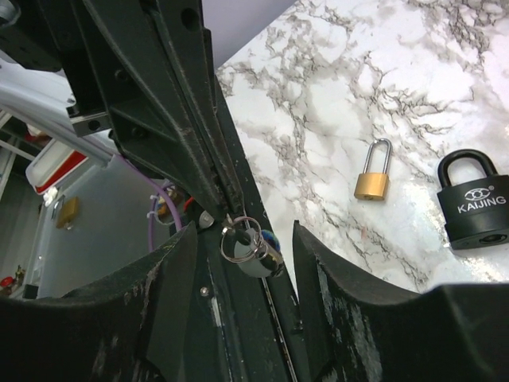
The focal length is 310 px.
Left or right: which lateral move takes the gripper away from the small brass padlock at <371, 183>?
=> left
Quick one: is the gripper right or left of the black padlock at <474, 206> in the frame?
=> left
